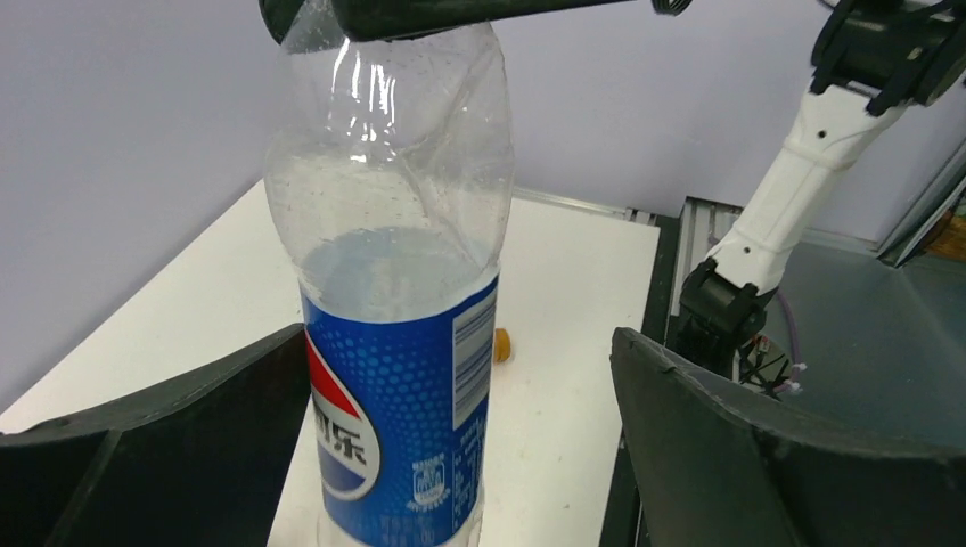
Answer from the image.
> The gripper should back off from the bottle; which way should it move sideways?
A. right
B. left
A.
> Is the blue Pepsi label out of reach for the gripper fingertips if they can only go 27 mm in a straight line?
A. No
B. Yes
B.
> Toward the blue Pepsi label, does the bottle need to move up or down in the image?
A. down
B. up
A.
